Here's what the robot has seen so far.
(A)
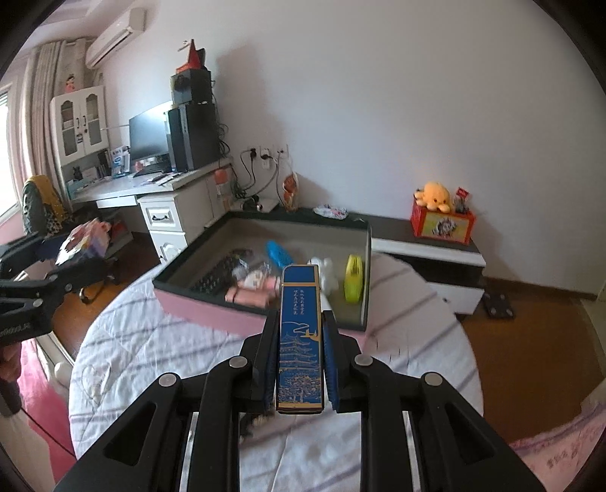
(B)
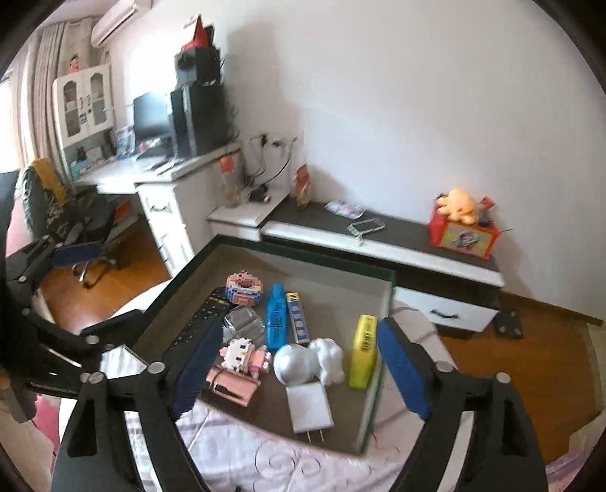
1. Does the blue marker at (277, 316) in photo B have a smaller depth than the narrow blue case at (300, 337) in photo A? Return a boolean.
false
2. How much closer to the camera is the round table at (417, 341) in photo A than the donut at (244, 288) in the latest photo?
2.3 in
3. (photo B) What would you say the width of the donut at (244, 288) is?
approximately 2.0 in
